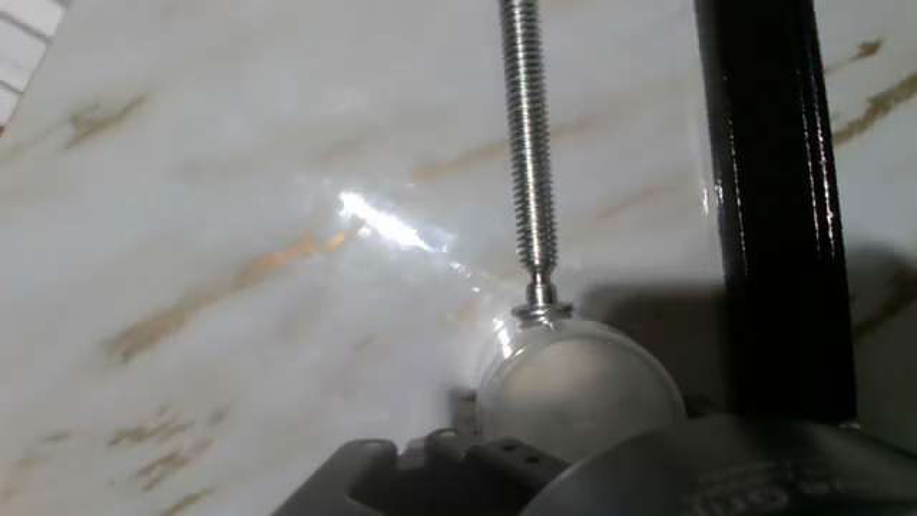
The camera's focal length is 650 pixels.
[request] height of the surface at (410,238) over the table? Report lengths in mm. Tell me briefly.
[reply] It's 0 millimeters up.
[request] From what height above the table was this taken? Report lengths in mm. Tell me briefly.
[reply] It's 278 millimeters up.
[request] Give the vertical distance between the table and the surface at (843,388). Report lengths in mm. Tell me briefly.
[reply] It's 18 millimeters up.
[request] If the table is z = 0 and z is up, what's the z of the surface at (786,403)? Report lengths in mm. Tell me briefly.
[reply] It's 16 millimeters up.
